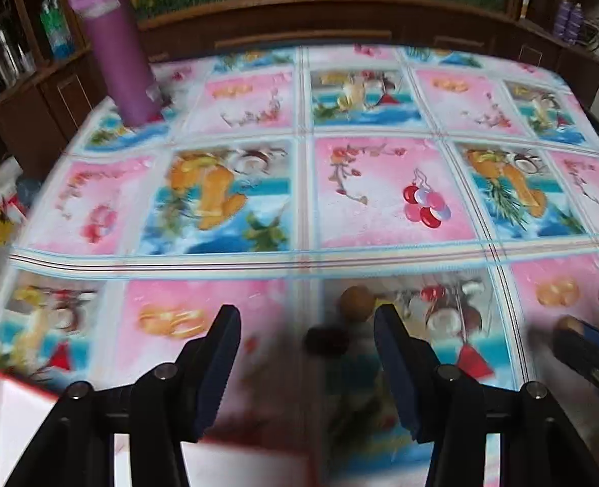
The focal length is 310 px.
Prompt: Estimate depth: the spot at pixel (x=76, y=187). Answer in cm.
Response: Depth: 27.5 cm.

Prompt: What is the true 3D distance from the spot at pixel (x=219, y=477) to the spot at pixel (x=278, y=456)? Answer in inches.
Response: Somewhere around 1.4 in.

